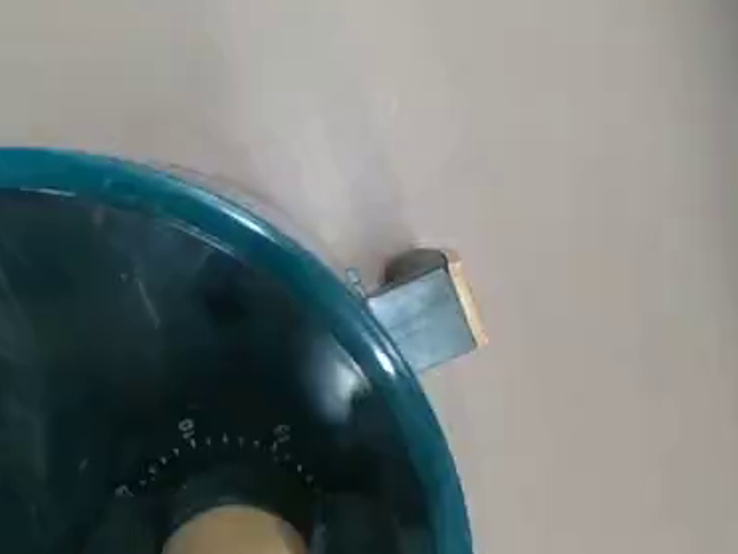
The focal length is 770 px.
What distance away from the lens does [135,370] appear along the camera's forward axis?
165 millimetres

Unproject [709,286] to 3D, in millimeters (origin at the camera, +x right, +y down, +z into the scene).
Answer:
(193, 6, 461)

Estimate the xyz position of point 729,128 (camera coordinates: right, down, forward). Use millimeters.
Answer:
(202, -84, 456)

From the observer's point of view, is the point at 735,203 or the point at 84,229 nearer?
the point at 84,229

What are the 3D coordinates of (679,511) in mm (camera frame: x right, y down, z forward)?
(181, 138, 467)

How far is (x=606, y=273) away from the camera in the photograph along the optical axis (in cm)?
45.2

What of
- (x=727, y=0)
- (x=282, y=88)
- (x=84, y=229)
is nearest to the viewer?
(x=84, y=229)

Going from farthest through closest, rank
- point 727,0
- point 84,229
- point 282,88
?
point 727,0, point 282,88, point 84,229

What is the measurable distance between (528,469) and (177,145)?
0.273 meters

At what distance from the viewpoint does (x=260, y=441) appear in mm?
169

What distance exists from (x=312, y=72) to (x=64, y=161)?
0.278 meters

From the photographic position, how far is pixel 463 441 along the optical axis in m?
0.450

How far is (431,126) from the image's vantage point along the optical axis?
0.435 m

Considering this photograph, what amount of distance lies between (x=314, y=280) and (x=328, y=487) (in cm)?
4.7

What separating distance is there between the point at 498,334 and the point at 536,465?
0.264 feet

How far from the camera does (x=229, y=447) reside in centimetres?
16.8

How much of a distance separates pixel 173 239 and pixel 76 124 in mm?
285

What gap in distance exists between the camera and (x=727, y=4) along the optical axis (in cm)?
45.2

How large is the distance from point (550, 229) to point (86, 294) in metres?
0.329

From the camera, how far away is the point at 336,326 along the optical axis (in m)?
0.171

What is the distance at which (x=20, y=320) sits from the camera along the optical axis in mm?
162

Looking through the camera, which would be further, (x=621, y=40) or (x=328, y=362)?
(x=621, y=40)

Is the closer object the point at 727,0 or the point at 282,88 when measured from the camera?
the point at 282,88
